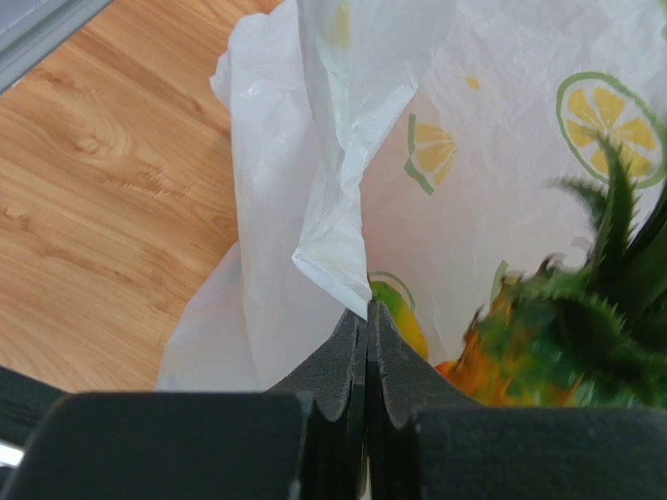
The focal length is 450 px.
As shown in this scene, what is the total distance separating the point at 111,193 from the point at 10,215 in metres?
0.066

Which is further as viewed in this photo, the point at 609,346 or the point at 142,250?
the point at 142,250

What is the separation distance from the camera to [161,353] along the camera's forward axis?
1.121ft

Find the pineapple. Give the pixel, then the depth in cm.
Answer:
(640, 323), 13.4 cm

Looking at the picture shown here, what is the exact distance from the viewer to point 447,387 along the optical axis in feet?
0.265

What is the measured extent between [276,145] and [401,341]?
0.416 feet

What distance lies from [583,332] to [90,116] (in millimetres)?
395

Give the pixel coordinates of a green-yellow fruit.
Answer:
(397, 312)

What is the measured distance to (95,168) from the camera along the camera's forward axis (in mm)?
371

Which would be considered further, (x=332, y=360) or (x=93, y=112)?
(x=93, y=112)

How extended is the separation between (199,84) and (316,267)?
1.199 ft

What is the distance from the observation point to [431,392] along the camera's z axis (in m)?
0.078

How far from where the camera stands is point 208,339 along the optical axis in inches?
13.46

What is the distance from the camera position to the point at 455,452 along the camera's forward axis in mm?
31

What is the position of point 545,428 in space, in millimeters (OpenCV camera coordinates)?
(15, 13, 31)

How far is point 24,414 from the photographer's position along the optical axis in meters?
0.299

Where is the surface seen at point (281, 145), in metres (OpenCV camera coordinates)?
(-0.023, -0.047, 0.205)

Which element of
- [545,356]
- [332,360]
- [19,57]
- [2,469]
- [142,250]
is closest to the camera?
[332,360]

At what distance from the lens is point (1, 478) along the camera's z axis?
27.2cm
